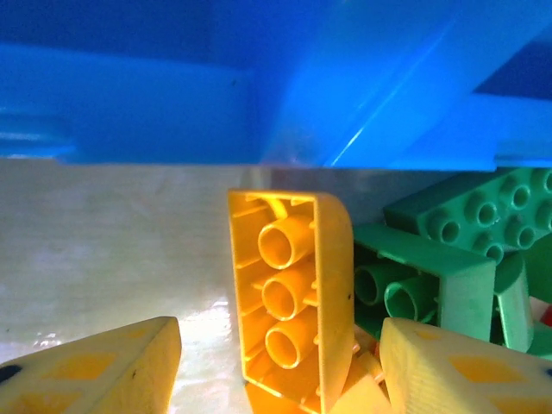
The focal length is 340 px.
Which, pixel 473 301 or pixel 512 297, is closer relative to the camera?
pixel 473 301

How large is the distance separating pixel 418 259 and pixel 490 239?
46mm

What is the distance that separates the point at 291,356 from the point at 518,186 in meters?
0.097

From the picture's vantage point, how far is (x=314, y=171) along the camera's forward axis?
4.68 inches

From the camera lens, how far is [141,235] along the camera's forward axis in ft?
0.344

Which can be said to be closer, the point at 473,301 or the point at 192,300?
the point at 473,301

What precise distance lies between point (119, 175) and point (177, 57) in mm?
38

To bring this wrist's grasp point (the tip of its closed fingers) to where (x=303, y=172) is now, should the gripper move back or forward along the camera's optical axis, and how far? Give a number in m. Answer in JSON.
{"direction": "forward", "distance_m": 0.023}

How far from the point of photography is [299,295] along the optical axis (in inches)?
3.63

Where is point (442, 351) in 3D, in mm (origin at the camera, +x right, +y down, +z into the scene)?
(35, 30, 70)

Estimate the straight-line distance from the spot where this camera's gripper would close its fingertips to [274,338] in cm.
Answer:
1.4

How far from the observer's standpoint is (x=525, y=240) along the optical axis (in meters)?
0.126

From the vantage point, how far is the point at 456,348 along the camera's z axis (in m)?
0.071

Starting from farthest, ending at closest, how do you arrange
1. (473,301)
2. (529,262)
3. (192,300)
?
(529,262)
(192,300)
(473,301)

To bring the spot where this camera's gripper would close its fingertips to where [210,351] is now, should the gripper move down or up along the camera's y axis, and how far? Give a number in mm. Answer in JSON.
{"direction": "down", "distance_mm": 21}

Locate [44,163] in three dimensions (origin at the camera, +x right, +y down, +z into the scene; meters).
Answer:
(-0.065, -0.012, 0.094)

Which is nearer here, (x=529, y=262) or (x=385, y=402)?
(x=385, y=402)

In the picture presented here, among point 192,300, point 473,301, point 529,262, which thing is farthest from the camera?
point 529,262

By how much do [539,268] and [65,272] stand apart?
0.185 m

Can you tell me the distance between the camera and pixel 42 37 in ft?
0.270

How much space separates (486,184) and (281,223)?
77 millimetres

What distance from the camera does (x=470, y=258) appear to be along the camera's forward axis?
3.41 inches

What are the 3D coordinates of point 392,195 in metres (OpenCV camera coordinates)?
(0.045, -0.004, 0.130)

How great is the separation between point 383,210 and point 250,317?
6.4 cm

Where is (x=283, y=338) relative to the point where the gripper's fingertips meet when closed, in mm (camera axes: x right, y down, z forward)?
(1, 11, 9)

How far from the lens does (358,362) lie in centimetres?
10.7

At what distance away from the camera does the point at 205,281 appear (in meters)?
0.114
